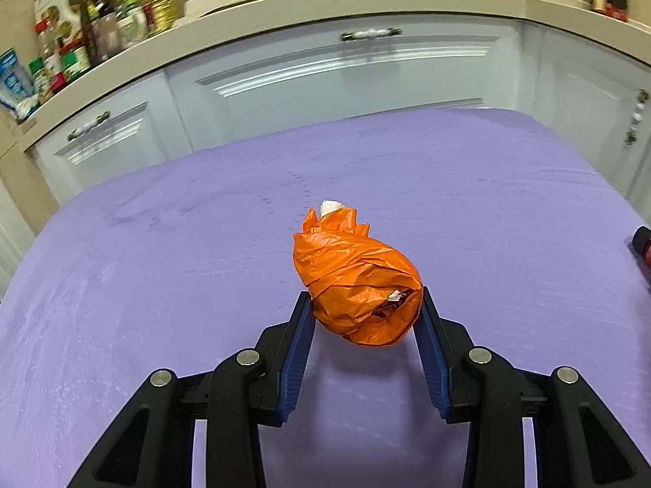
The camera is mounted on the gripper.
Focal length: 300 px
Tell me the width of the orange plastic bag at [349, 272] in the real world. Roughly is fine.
4 cm
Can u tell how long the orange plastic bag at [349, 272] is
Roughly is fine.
5 cm
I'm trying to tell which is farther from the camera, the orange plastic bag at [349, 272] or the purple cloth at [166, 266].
the purple cloth
